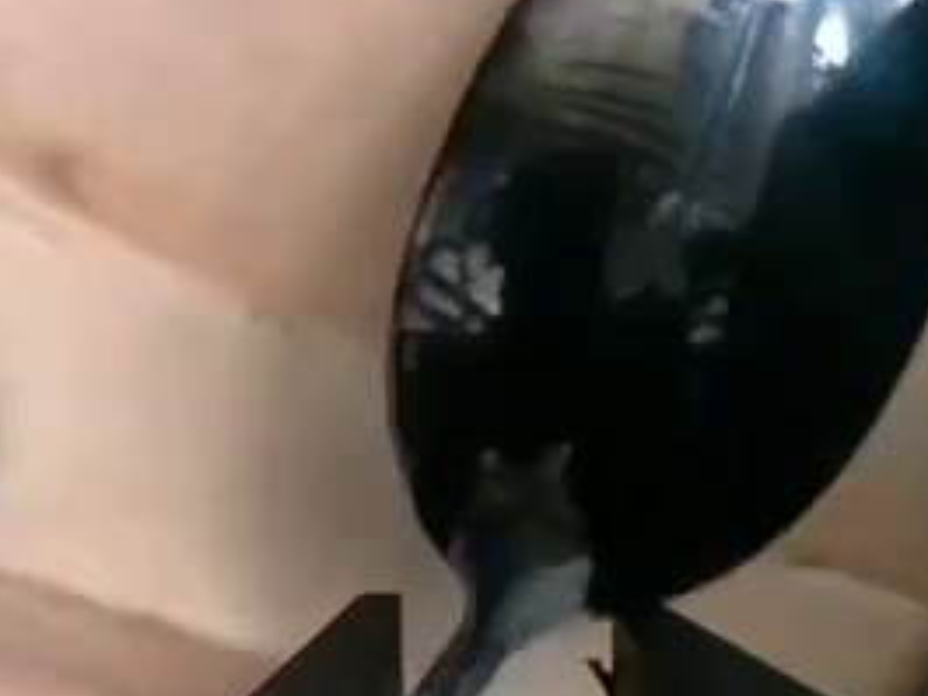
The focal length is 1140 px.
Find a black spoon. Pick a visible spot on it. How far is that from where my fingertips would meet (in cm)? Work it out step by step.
Where the fingertips would meet: at (524, 632), depth ≈ 10.9 cm
Black spoon: at (744, 96), depth ≈ 8.8 cm
Ahead = object depth − fingertip depth = 8.8 − 10.9 = -2.1 cm
Right of the fingertips ≈ 1.5 cm
Down from the fingertips ≈ -4.5 cm
Distance = √(ahead² + right² + down²) = √((-2.1)² + 1.5² + (-4.5)²) = 5.2 cm
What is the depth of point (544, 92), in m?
0.089
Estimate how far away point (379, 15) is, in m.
0.089
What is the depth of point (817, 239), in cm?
9.3
